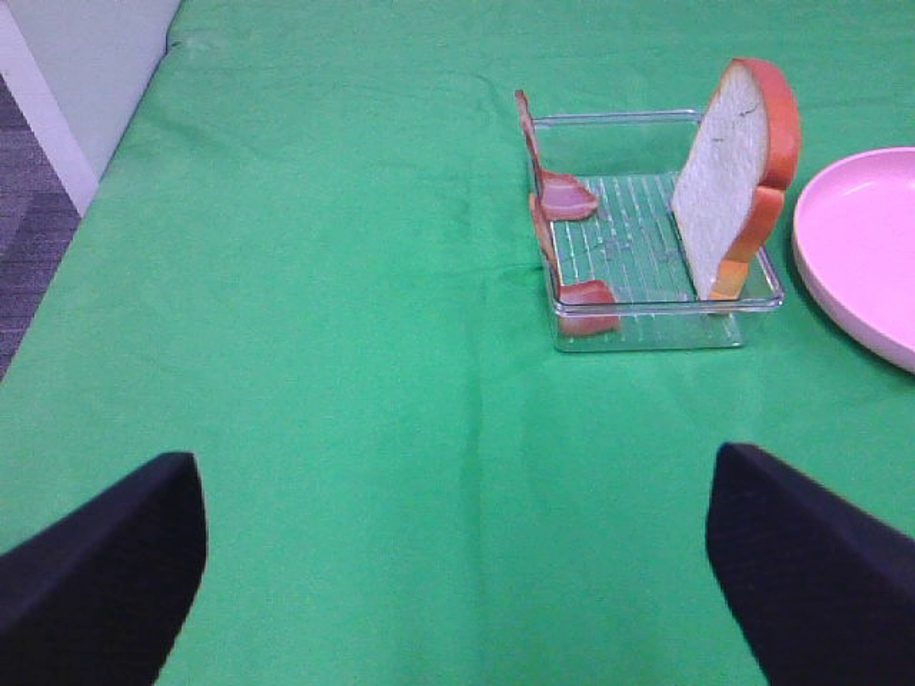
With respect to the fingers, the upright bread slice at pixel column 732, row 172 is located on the right.
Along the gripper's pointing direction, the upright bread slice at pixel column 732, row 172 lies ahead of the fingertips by 12.4 inches.
